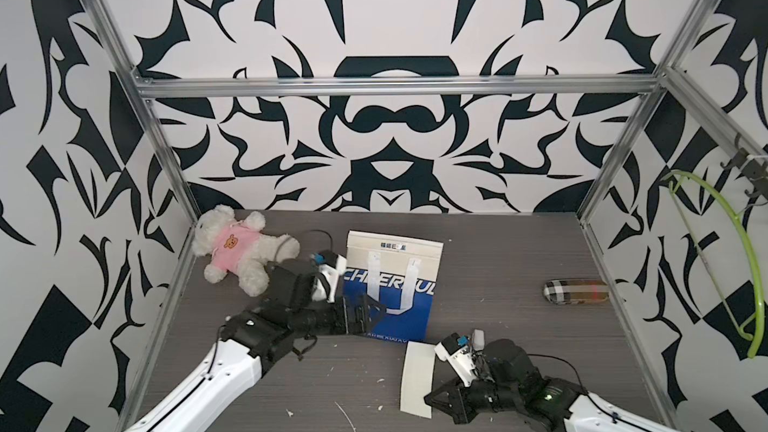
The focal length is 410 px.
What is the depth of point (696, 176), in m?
0.824
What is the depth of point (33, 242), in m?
0.673
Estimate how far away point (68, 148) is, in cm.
75.7
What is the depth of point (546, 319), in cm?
102.5
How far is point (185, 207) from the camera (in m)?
1.195
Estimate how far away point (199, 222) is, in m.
1.076
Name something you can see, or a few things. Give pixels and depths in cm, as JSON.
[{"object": "green clothes hanger", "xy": [742, 329], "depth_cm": 71.1}]
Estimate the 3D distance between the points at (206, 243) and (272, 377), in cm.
39.9
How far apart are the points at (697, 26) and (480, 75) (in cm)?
42.9
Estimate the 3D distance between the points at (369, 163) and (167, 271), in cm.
64.2
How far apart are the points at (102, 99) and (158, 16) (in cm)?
21.3
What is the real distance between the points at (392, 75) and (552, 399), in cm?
74.6
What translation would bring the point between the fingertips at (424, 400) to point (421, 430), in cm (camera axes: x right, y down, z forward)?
-0.1, 8.2, 5.6
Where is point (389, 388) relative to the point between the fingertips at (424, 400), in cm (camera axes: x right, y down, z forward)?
-6.3, 1.5, 11.6
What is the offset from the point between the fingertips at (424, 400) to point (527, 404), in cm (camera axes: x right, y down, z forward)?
14.2, -4.5, -14.7
